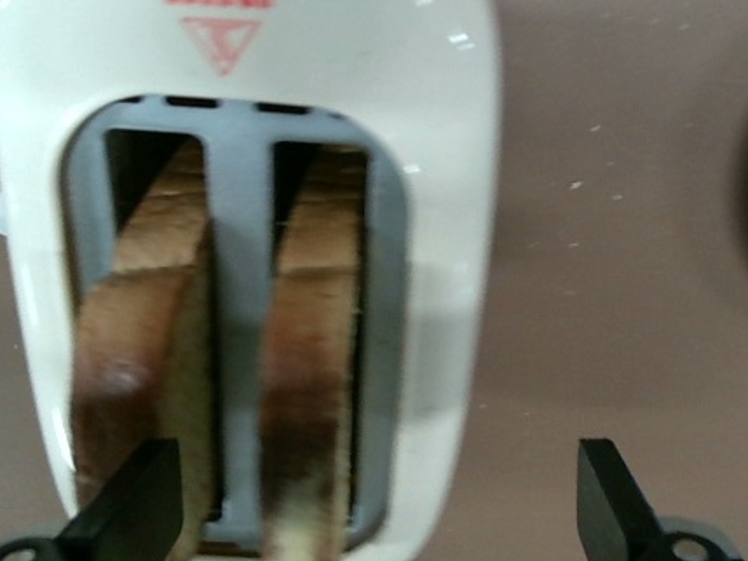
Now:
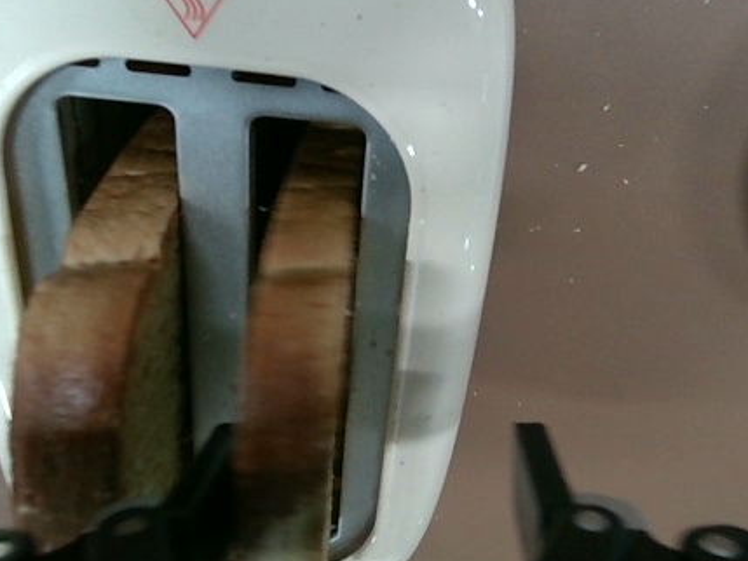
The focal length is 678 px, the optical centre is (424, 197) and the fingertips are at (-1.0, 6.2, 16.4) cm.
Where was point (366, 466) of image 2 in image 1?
[379, 456]
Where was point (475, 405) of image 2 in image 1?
[483, 414]
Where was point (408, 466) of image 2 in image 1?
[418, 454]
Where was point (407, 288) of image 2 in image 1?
[408, 287]
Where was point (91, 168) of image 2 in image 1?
[131, 191]
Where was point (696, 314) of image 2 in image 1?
[691, 322]
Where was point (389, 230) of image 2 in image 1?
[391, 237]
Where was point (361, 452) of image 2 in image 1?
[374, 442]
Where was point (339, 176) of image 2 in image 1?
[344, 191]
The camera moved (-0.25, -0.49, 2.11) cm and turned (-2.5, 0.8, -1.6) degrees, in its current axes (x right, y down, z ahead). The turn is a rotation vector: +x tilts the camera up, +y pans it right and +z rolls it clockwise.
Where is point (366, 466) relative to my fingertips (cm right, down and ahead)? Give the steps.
Same point in image 1: (379, 456)
Lens distortion: small
Corrected for the turn = (379, 456) rotated by (2.5, -0.8, 1.6) degrees = (364, 421)
Shift in y = 421 − 466 = -45 px
Pixels from centre = 421 − 197 = 224 px
Depth = (focal length × move down − pixels from centre × move ahead) ÷ shift = (678 × (-0.49) − 224 × 2.11) ÷ (-45) = (-332.22 − 472.64) ÷ (-45) = -804.86 ÷ (-45) = 17.9 cm
Right of the camera = (x − centre x) × depth ÷ focal length = (366 − 424) × 17.9 ÷ 678 = -1.5 cm
Down from the camera = (y − centre y) × depth ÷ focal length = (466 − 197) × 17.9 ÷ 678 = 7.1 cm
Offset = (right, down, depth) − fingertips = (-1.5, 7.1, 17.9) − (-1.0, 6.2, 16.4) = (-0.5, 0.9, 1.5) cm
Between the fingers? maybe
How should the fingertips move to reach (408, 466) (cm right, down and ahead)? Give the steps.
Same point in image 1: (418, 454)
Lens distortion: small
Corrected for the turn = (418, 454) rotated by (2.5, -0.8, 1.6) degrees = (402, 420)
Shift in y = 420 − 466 = -46 px
Pixels from centre = 420 − 197 = 223 px
Depth = (focal length × move down − pixels from centre × move ahead) ÷ shift = (678 × (-0.49) − 223 × 2.11) ÷ (-46) = (-332.22 − 470.53) ÷ (-46) = -802.75 ÷ (-46) = 17.5 cm
Right of the camera = (x − centre x) × depth ÷ focal length = (408 − 424) × 17.5 ÷ 678 = -0.4 cm
Down from the camera = (y − centre y) × depth ÷ focal length = (466 − 197) × 17.5 ÷ 678 = 6.9 cm
Offset = (right, down, depth) − fingertips = (-0.4, 6.9, 17.5) − (-1.0, 6.2, 16.4) = (0.6, 0.7, 1.1) cm
Between the fingers? maybe
